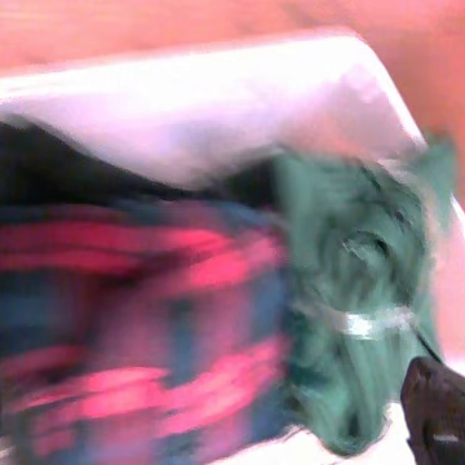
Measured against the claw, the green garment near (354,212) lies right.
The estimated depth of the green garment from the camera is 247 mm.
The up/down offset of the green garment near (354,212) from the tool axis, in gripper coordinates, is 26 mm down.
